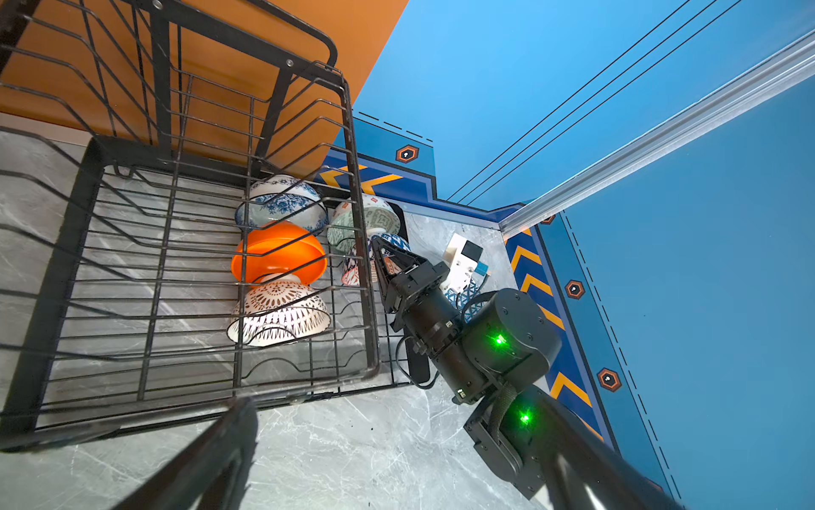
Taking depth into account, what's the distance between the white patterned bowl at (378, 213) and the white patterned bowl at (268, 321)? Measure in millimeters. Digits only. 206
